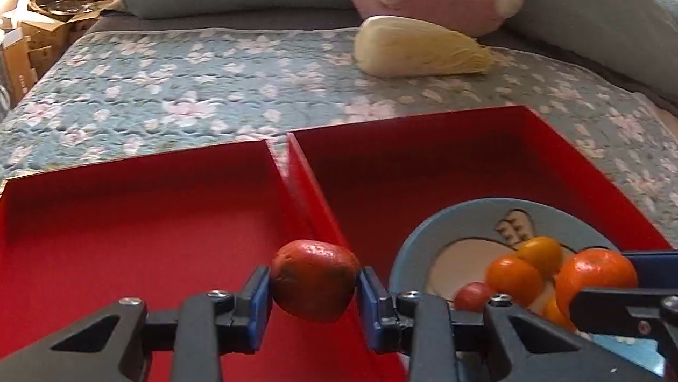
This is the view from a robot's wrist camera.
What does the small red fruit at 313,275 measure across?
Best guess: 30 mm.
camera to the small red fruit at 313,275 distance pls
It's 137 mm away.
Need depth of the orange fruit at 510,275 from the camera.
Looks like 226 mm.
